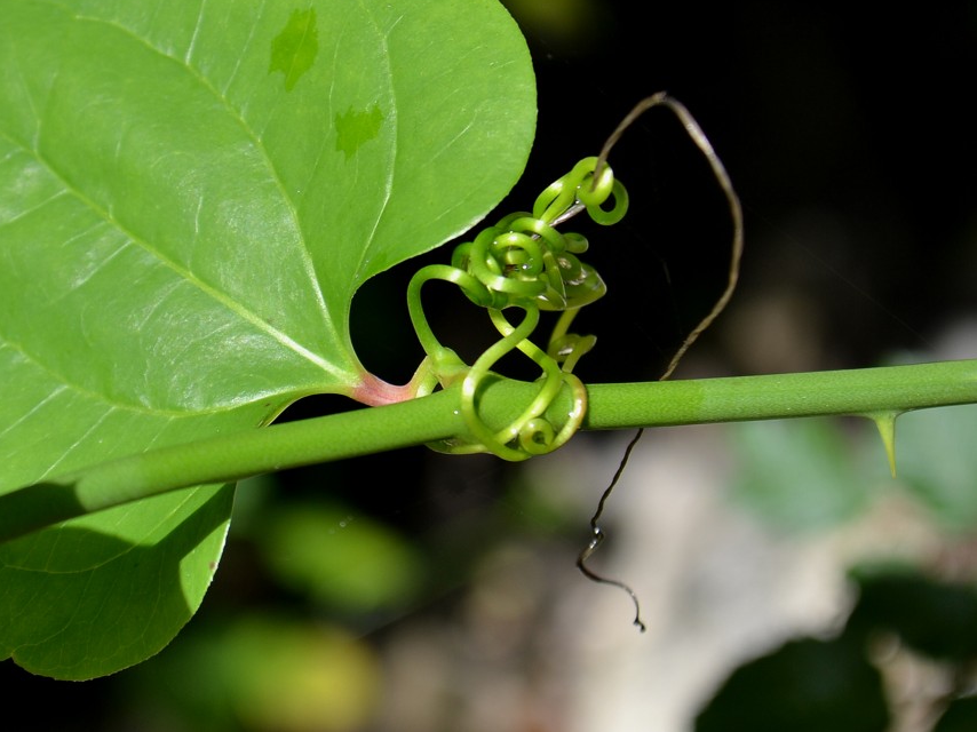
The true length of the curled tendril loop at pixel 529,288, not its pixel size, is 0.029 m.
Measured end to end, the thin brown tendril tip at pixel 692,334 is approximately 0.046 m.
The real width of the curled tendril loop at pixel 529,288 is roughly 0.018 m.
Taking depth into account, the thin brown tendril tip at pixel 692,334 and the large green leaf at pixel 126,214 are 0.055 m apart.
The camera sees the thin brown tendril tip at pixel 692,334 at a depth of 0.176 m.
